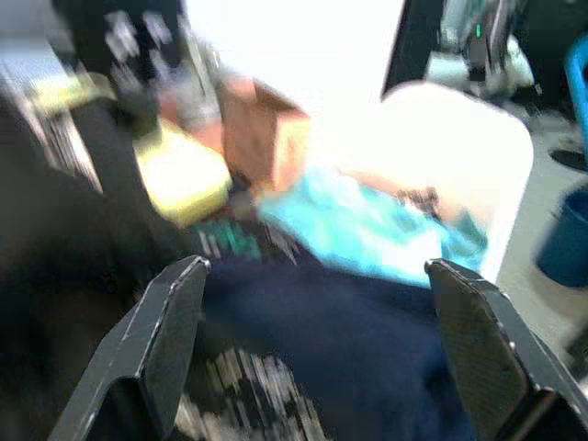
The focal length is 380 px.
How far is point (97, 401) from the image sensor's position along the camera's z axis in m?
0.062

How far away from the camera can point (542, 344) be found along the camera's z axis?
7.3 cm

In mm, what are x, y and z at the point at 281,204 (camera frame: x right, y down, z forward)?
(-19, -21, 488)

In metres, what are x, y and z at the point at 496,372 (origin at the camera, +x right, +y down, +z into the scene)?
(0.040, 0.030, 0.076)

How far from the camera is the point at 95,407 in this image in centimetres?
6.1

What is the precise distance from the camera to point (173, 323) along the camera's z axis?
82mm

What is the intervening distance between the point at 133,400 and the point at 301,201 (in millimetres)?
442

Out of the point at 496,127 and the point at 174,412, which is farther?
the point at 496,127

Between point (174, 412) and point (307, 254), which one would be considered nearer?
point (174, 412)

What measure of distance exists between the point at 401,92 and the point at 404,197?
18.3cm

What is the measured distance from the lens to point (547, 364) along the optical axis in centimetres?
6.9

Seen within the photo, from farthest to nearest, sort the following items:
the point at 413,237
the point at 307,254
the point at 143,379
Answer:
the point at 413,237 > the point at 307,254 > the point at 143,379

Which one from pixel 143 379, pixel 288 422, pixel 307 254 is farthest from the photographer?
pixel 307 254

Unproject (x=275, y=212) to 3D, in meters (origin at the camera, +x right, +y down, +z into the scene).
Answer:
(-0.027, -0.010, 0.471)

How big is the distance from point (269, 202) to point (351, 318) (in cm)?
31.0

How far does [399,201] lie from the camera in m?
0.590

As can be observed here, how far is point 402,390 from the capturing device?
0.549 ft

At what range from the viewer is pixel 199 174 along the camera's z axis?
16.38 inches

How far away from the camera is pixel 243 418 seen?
0.504 ft

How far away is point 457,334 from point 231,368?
106mm

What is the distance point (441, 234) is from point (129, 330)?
534 millimetres

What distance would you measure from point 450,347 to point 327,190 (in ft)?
1.469

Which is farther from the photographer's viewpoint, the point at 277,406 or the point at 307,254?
the point at 307,254
